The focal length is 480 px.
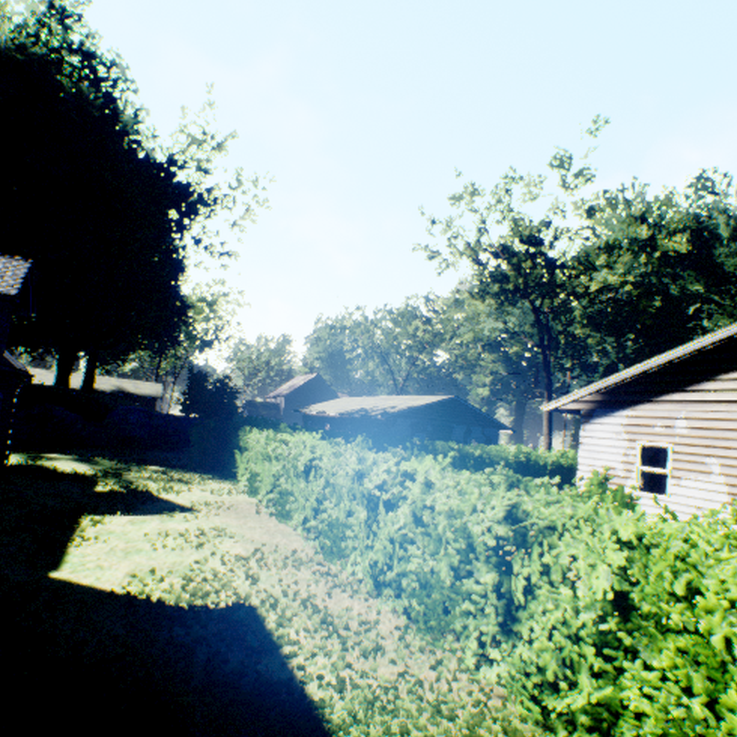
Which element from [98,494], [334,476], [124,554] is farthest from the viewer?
[98,494]

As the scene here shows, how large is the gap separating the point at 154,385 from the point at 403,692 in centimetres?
7116

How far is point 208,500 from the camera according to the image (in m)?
15.0

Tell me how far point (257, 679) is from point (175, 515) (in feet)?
27.5

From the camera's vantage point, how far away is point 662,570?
12.9ft

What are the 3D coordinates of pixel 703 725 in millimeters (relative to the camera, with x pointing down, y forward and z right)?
(2861, 3740, 2667)

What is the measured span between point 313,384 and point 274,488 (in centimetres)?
6449

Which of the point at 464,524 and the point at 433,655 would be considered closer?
the point at 433,655

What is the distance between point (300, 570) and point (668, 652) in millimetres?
6384

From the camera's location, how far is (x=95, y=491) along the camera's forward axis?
14.5m

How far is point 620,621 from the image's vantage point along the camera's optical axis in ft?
14.1

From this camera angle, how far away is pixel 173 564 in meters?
8.44

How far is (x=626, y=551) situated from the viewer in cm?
462

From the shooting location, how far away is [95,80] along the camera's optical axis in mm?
33957

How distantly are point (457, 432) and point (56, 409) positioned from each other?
2719cm

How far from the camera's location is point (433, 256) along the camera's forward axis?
44932mm

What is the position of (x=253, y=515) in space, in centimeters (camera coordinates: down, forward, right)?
(421, 1344, -331)

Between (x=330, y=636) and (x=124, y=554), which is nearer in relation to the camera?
(x=330, y=636)

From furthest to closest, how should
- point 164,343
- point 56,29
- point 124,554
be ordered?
point 164,343 > point 56,29 > point 124,554

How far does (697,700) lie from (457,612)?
3.08 metres

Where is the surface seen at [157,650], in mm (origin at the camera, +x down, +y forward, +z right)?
(3302, 5386, -2478)

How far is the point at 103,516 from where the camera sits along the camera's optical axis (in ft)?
37.3

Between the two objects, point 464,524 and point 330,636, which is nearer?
point 330,636
